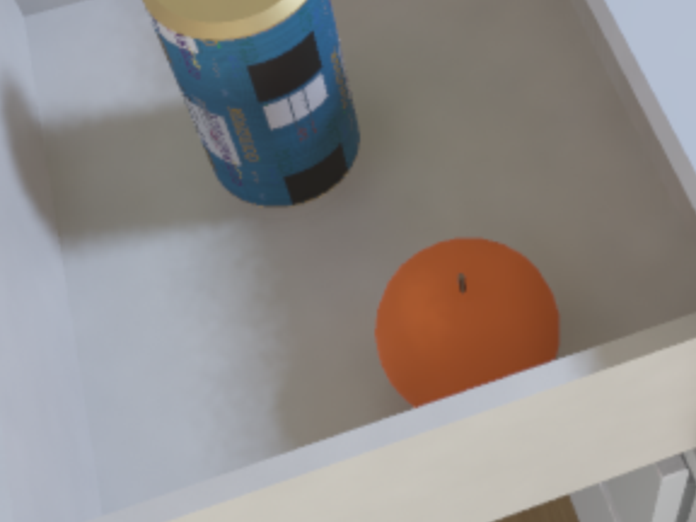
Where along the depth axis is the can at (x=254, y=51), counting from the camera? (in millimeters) 435 mm
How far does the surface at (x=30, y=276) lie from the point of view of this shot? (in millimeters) 471 mm
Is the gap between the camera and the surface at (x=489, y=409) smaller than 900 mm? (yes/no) yes
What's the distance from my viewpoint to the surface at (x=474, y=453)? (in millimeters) 390 mm
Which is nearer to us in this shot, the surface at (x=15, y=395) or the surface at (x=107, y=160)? the surface at (x=15, y=395)
